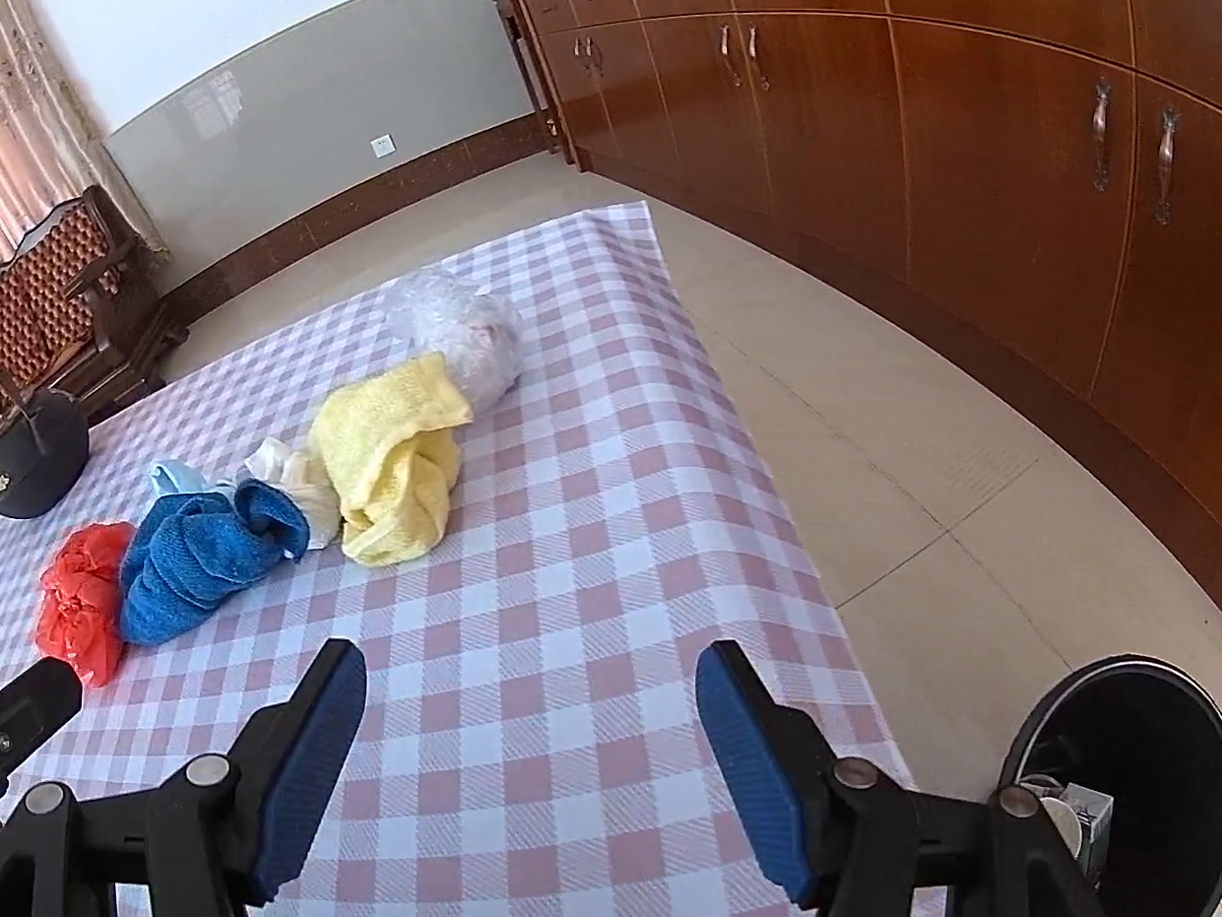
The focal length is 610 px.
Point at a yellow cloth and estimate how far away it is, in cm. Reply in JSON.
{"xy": [382, 440], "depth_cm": 21.8}
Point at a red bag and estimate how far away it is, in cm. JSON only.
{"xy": [81, 592], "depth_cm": 25.4}
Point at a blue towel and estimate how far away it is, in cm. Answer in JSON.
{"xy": [202, 548], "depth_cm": 23.8}
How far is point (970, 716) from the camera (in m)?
0.478
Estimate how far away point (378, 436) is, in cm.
22.0
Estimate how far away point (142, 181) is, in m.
1.954
